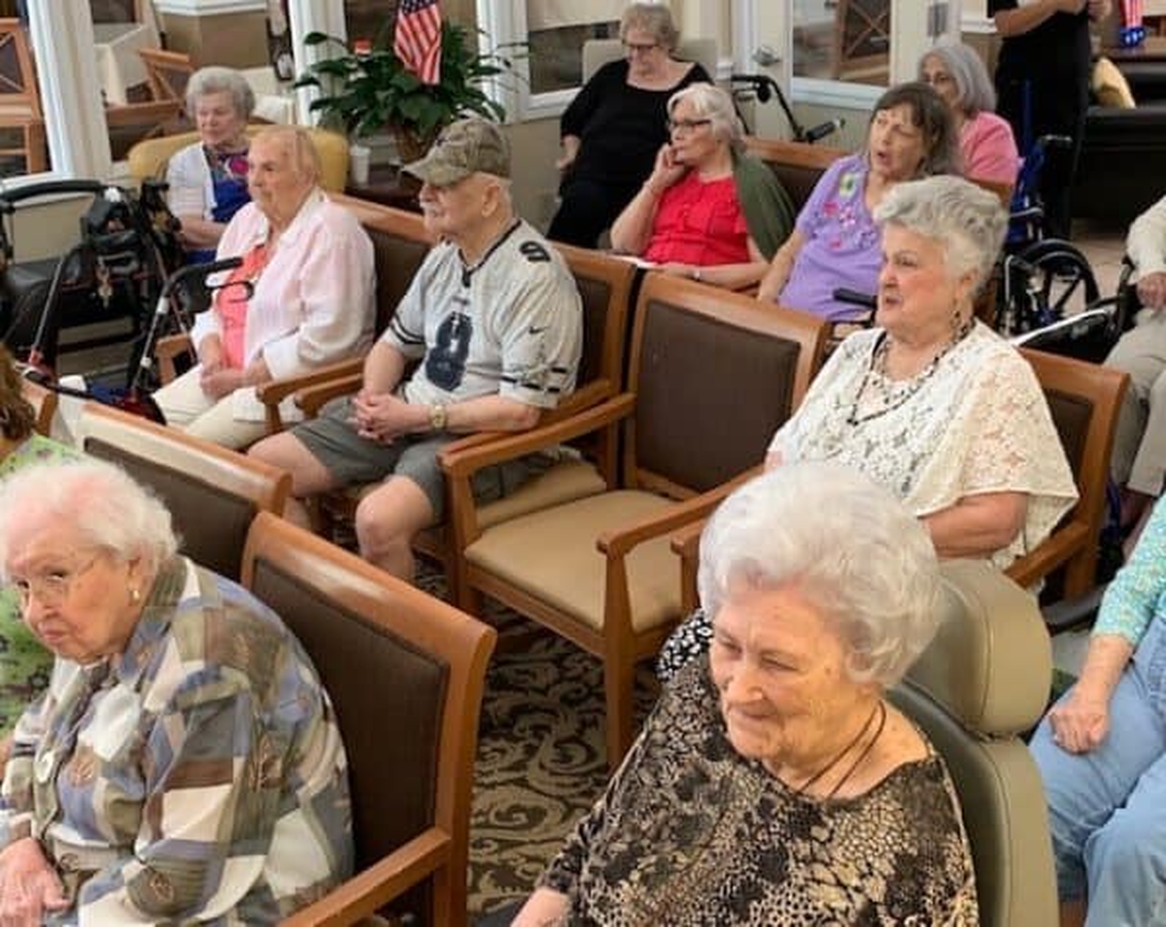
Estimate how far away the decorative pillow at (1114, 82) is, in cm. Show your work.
Edge pixels: (1100, 57), (1121, 109)
True size ≈ 25.2 cm
Size in pixels = sqrt((1121 - 1100)^2 + (109 - 57)^2) = 56 px
Focal length ≈ 1480 px
Depth = focal length * true size / size in pixels = 1480 * 25.2 / 56 = 666.0 cm
